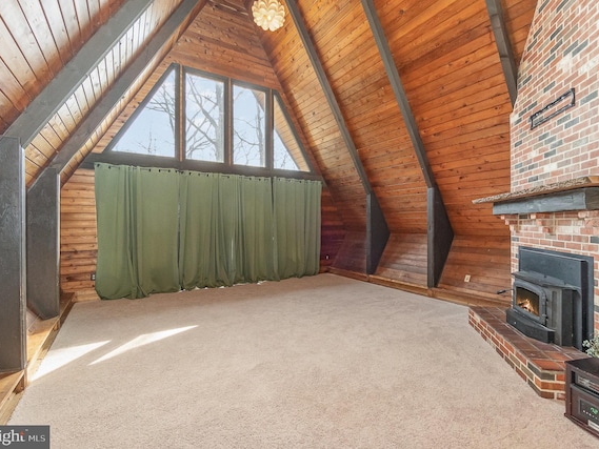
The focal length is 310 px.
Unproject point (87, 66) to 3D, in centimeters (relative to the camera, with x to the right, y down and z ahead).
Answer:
(-138, -103, 209)

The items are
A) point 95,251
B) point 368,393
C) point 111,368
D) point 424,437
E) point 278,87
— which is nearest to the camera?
point 424,437

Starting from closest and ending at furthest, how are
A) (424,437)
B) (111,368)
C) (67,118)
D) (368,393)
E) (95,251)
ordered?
(424,437), (368,393), (111,368), (67,118), (95,251)

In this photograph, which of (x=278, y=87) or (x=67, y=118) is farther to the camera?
(x=278, y=87)

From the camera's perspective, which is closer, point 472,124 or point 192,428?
point 192,428

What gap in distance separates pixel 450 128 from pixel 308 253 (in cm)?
327

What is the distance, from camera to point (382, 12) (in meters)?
3.41

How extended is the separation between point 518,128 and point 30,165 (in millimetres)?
4614

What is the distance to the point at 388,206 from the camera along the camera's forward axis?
208 inches

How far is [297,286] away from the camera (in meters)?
5.03

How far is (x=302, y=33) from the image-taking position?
426 centimetres

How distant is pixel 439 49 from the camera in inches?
127

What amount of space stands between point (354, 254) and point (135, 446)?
16.1 ft

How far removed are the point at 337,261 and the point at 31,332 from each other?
4680 millimetres

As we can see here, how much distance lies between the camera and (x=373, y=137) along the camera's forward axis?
4.58 meters

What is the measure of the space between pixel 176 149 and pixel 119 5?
2.81 metres

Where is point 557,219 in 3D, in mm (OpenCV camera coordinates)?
(1923, -39, 2214)

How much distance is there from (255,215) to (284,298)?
5.52ft

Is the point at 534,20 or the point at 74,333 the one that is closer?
the point at 534,20

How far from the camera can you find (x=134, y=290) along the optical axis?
172 inches

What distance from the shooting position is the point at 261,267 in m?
5.38

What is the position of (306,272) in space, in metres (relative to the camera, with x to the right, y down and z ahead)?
(0.15, 0.92, 5.87)

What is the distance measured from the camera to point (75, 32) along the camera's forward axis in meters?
1.96
